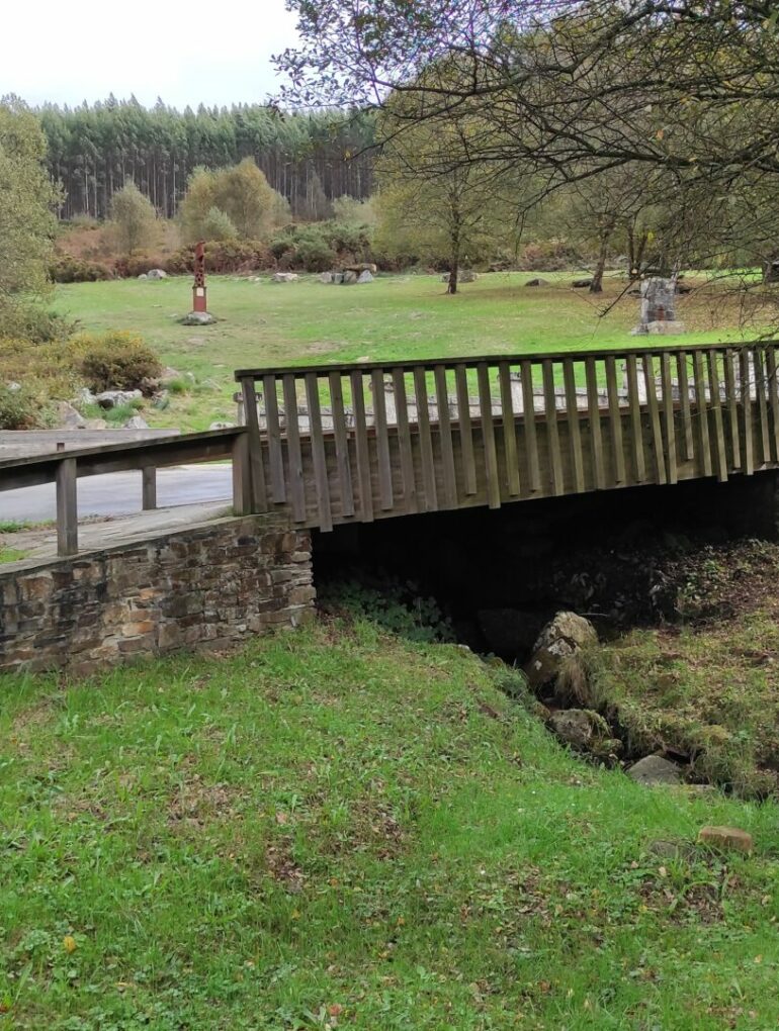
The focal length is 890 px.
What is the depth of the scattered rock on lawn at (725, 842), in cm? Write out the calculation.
Edge pixels: (698, 833), (753, 843)
Real span: about 32.1 cm
Apparent span = sqrt((753 - 698)^2 + (843 - 833)^2) = 56 px
Distance = focal length * real span / apparent span = 890 * 32.1 / 56 = 510.2 cm
